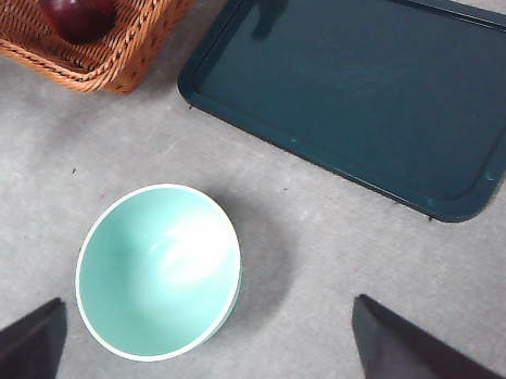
Operator: Estimate how much forward motion is left before the fingertips draw level with the bowl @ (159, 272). A rough figure will do.
Robot: about 0.23 meters
Operator: Is the tray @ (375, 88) at a distance of less than 0.4 meters from the tips of the gripper fingers? Reply YES or NO.
Robot: YES
Operator: I need the offset from my fingertips to the plum along my own left/right, up/down and forward/back axes. A rough figure will do.
Robot: 0.12 meters to the left / 0.07 meters up / 0.38 meters forward
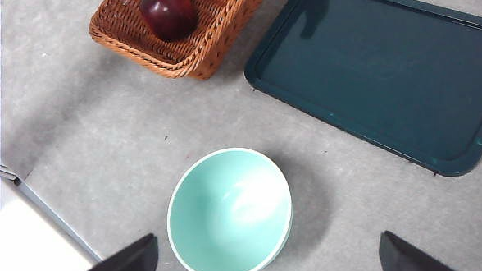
Operator: Estimate how much forward motion is left before the fingertips draw level with the dark flat tray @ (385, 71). A rough figure will do.
Robot: about 0.29 meters
Operator: Is the plum at a distance of less than 0.55 meters from the tips of the gripper fingers? Reply YES or NO.
Robot: YES
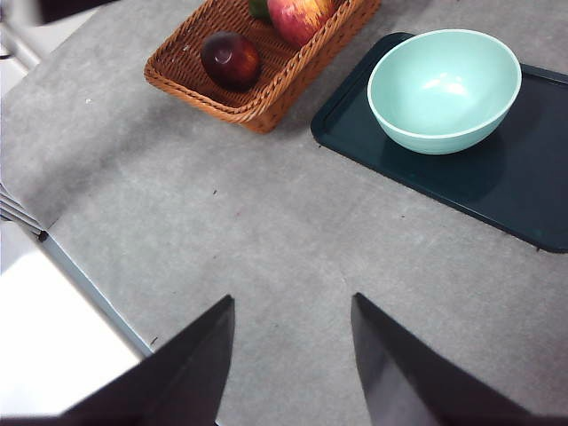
Operator: Estimate how much forward motion is left before the fingertips draw level with the plum. A rough figure will do.
Robot: about 0.37 meters
